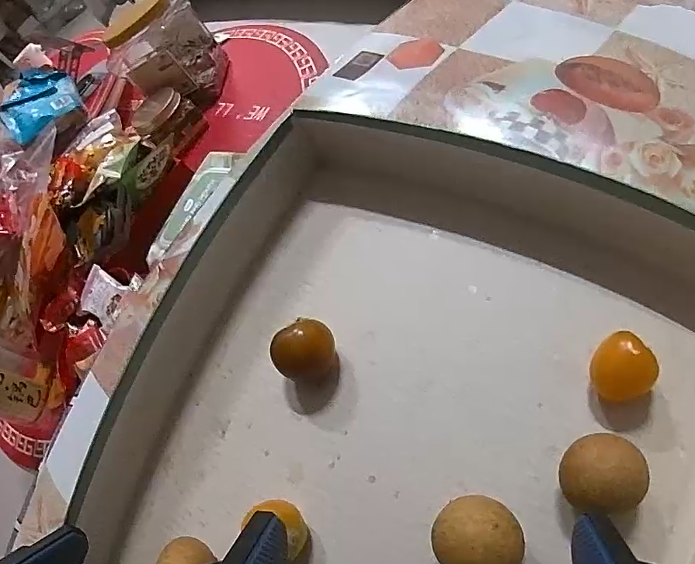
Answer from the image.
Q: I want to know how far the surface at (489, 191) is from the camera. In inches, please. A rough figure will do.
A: 7 in
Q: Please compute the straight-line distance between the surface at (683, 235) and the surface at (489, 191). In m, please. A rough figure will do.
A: 0.07 m
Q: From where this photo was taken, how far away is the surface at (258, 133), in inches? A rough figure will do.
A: 22 in
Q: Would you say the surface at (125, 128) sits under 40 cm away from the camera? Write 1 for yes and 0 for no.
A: 0
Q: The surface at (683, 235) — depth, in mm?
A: 125 mm
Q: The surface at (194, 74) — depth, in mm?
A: 620 mm
